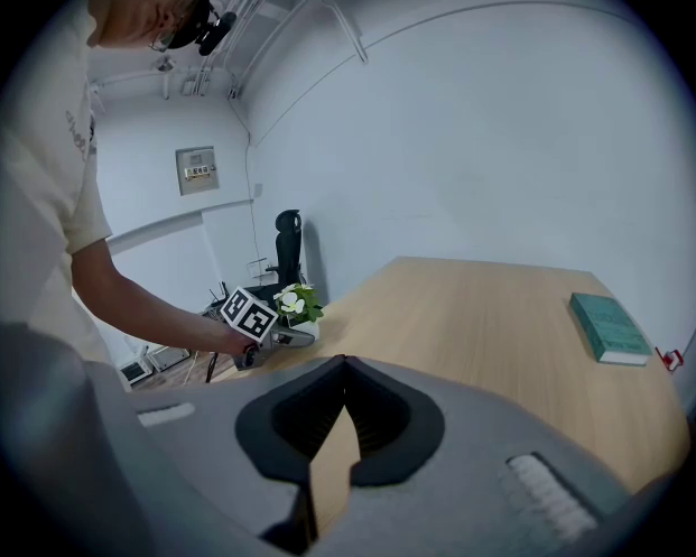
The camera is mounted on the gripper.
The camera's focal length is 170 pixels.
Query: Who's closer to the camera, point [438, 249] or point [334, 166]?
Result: point [438, 249]
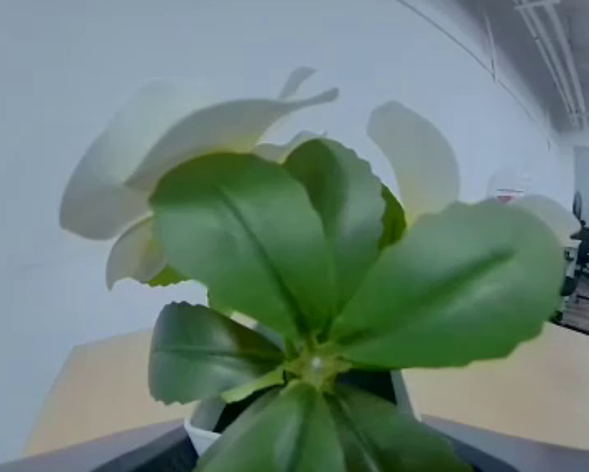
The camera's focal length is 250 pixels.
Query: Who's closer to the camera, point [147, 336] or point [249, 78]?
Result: point [147, 336]
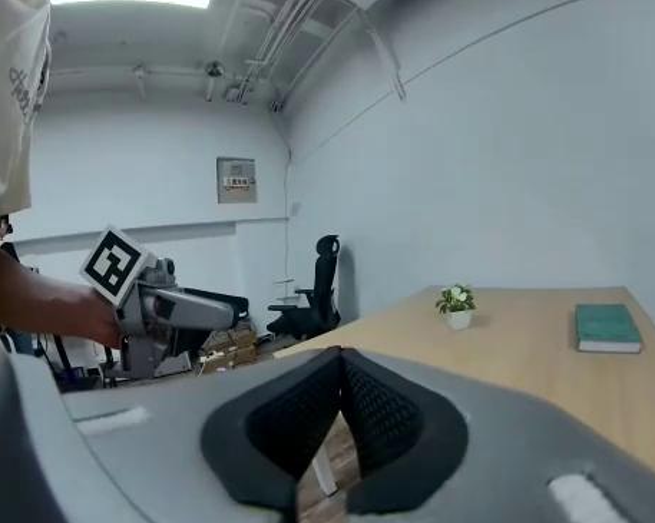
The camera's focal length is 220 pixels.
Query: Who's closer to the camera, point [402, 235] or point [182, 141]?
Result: point [402, 235]
